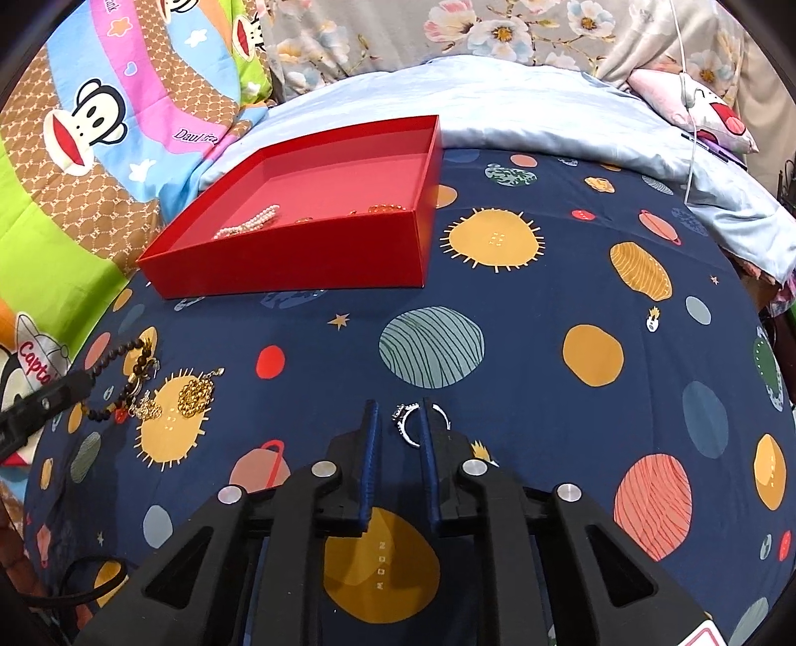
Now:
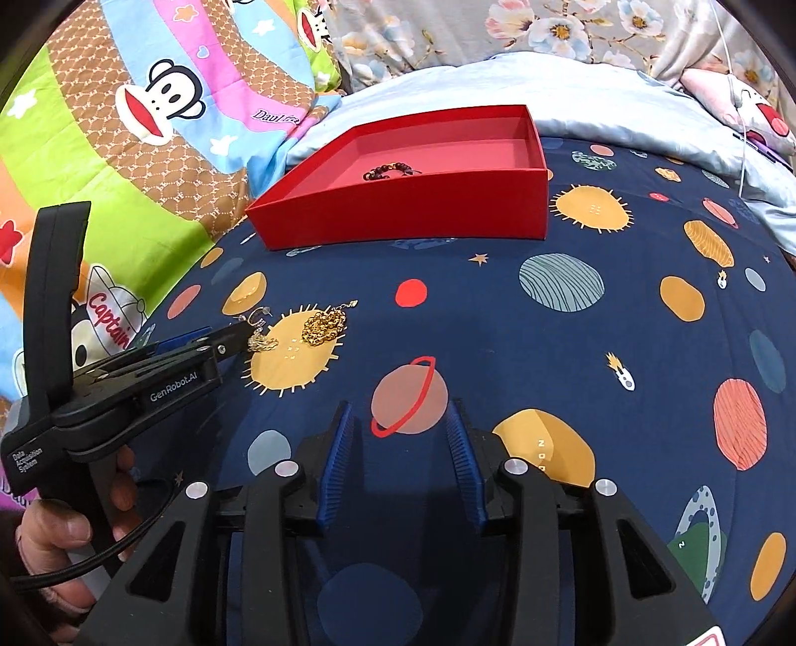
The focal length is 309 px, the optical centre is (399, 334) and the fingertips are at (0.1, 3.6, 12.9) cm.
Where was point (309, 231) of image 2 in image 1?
[195, 281]
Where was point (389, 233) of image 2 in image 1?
[267, 284]
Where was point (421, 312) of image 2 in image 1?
[276, 385]
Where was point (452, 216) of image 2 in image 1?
[325, 266]
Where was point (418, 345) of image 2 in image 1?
[270, 424]
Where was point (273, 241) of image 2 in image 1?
[165, 291]
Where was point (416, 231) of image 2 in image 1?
[292, 281]
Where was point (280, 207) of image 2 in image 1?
[164, 260]
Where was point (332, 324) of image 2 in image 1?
[201, 395]
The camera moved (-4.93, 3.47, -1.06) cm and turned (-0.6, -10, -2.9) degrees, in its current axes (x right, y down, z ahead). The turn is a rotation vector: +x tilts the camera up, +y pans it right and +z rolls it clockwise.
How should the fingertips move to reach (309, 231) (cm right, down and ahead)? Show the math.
In image 1: (195, 281)
Lens distortion: large, but it mostly cancels out here
Corrected for the turn = (195, 281) rotated by (0.6, 10, 2.9) degrees = (267, 275)
Shift in y = 275 - 231 = 44 px
Pixels from centre = 275 - 334 = -59 px
Depth = (focal length * move down - pixels from centre * move ahead) / shift = (309 * 3.47 - (-59) * (-1.06)) / 44 = (1072.23 - 62.54) / 44 = 1009.69 / 44 = 22.9 cm
Right of the camera: about -7.3 cm
Down from the camera: about -8.2 cm
From the fingertips = (right, down, depth) - fingertips = (-7.3, -8.2, 22.9) - (0.1, 3.6, 12.9) = (-7.4, -11.8, 10.0) cm
Between the fingers? no
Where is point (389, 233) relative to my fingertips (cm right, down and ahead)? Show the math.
In image 1: (267, 284)
Lens distortion: too large to triangulate
Estimated depth: about 21.3 cm
Right of the camera: about -0.7 cm
Down from the camera: about -7.3 cm
From the fingertips = (right, down, depth) - fingertips = (-0.7, -7.3, 21.3) - (0.1, 3.6, 12.9) = (-0.8, -10.9, 8.4) cm
Between the fingers? no
